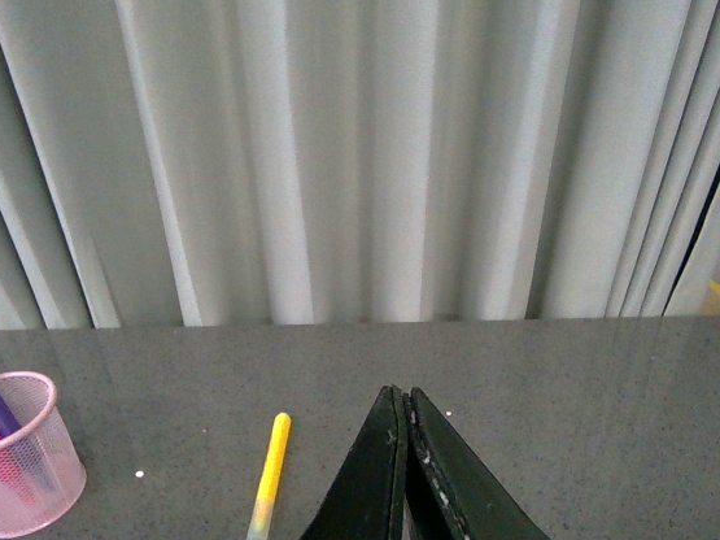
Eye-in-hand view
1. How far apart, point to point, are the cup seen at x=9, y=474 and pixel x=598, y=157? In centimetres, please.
roughly 60.5 cm
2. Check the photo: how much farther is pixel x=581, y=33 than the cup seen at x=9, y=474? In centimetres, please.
roughly 17.4 cm
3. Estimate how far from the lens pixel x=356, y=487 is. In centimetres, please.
roughly 7.0 cm
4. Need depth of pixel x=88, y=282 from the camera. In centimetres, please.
roughly 62.5 cm
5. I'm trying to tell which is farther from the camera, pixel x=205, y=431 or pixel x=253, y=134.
pixel x=253, y=134
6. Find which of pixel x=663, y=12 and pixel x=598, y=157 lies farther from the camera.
pixel x=598, y=157
